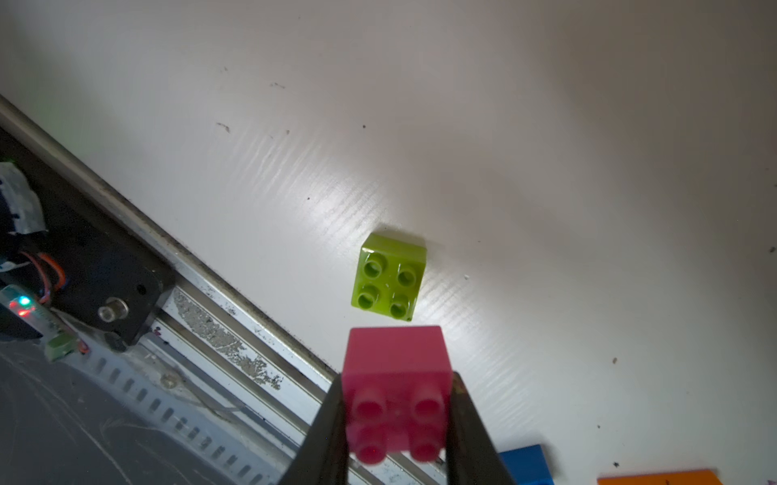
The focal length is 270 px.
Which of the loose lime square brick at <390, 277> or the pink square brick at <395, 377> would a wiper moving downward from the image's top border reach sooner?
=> The loose lime square brick
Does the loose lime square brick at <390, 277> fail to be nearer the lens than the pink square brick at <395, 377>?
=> Yes
